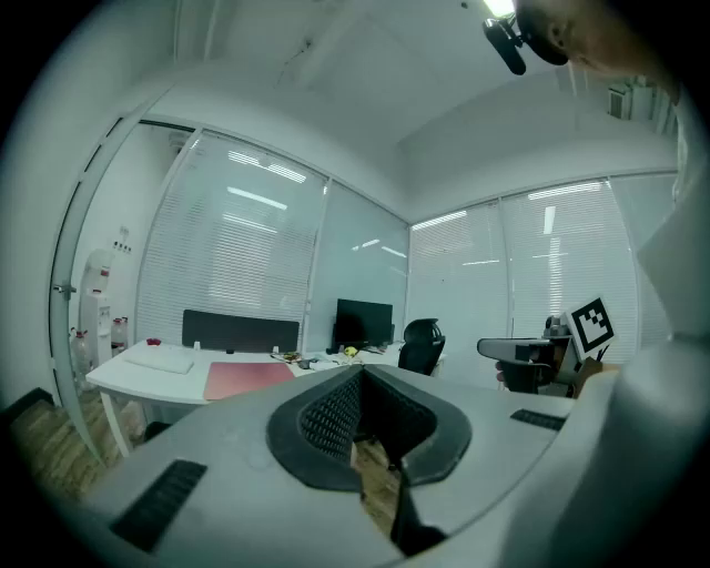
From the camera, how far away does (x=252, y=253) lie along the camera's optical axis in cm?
106.2

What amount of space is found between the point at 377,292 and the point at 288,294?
921 millimetres

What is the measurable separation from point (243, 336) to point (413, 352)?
3.585ft

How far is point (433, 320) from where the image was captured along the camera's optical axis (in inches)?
41.87

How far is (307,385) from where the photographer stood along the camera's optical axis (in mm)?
79

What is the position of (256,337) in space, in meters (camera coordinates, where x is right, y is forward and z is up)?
(-0.691, 1.019, -0.370)

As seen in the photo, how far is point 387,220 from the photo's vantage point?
6.333 feet

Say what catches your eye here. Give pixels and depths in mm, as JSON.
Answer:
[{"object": "pink desk mat", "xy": [245, 379], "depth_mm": 642}]

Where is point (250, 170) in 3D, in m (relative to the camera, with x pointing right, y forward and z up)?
(-0.838, 1.026, 0.888)

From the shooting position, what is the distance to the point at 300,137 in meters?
1.25

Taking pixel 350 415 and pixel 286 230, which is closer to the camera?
pixel 350 415

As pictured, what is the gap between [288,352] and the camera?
1.15 metres

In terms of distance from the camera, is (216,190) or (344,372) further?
(216,190)

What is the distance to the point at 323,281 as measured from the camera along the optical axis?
1.40 meters

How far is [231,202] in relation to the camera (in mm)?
961

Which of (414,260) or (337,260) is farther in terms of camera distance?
(414,260)

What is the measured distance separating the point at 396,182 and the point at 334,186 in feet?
3.50

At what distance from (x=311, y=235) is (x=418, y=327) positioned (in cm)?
108.9
